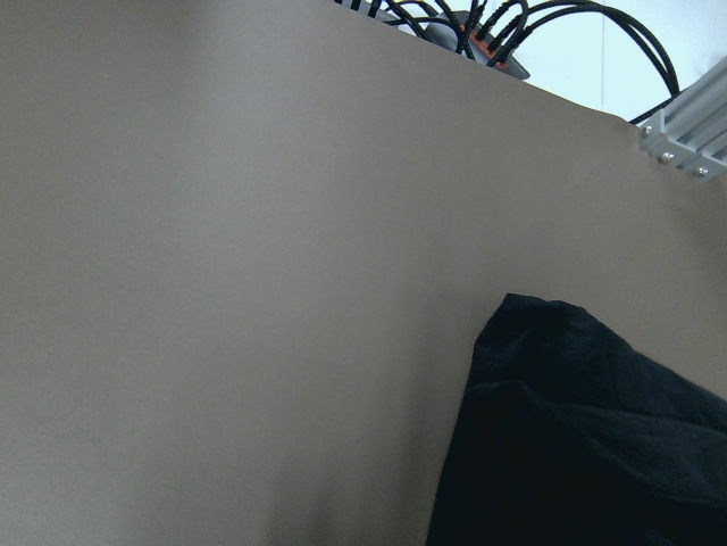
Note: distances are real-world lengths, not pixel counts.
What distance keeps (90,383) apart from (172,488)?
0.06m

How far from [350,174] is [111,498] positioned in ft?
0.73

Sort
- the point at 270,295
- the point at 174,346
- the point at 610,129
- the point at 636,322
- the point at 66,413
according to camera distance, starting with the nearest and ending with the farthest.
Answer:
1. the point at 66,413
2. the point at 174,346
3. the point at 270,295
4. the point at 636,322
5. the point at 610,129

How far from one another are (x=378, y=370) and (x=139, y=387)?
0.400 feet

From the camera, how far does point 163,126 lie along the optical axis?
317mm

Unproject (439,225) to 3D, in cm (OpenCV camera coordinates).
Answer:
(4.9, -3.3, 34.4)

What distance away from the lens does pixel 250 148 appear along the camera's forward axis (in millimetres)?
328

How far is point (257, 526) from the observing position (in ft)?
0.80

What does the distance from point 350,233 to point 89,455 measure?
0.18 meters

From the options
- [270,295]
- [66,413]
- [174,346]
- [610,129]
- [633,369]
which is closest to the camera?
[66,413]

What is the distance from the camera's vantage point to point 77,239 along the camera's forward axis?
0.27 meters

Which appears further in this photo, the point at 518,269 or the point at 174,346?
the point at 518,269

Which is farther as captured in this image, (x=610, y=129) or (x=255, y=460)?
(x=610, y=129)

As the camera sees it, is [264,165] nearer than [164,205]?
No

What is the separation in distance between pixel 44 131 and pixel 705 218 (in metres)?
0.46

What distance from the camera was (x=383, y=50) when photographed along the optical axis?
1.304 ft

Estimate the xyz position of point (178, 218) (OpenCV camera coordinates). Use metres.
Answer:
(-0.103, -0.032, 0.295)

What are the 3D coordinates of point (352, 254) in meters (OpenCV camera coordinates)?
(-0.007, -0.013, 0.317)

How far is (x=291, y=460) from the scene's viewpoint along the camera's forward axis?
0.26 meters

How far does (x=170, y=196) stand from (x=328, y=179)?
0.313 ft

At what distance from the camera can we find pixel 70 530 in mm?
222

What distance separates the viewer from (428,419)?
11.34 inches

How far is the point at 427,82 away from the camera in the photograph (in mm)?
397
